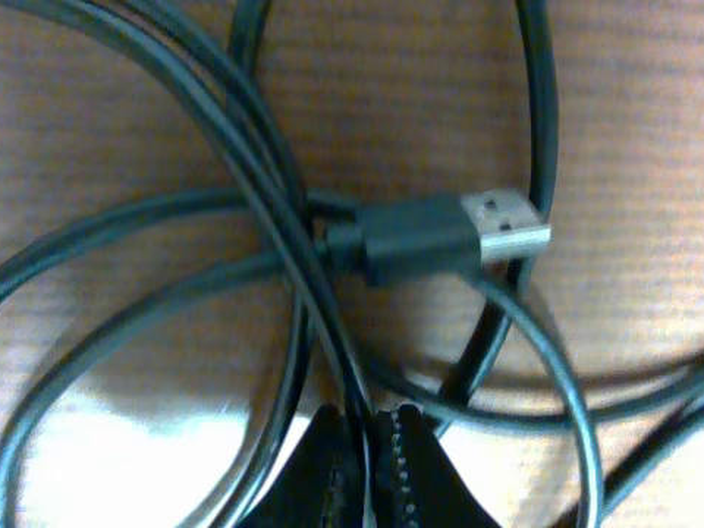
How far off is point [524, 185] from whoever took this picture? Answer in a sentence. From the lens, point [524, 185] is about 92 millimetres away.
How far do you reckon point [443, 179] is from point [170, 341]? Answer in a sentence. The actual distance between point [443, 179] and point [170, 341] is close to 60 millimetres.
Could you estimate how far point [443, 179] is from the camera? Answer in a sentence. The estimated depth of point [443, 179] from the camera is 89 millimetres.
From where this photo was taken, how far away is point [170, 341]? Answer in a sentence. The z-distance from the camera to point [170, 341] is 93 millimetres.
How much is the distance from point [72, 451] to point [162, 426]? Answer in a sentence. The distance separating point [72, 451] and point [162, 426] is roughly 18 millimetres.
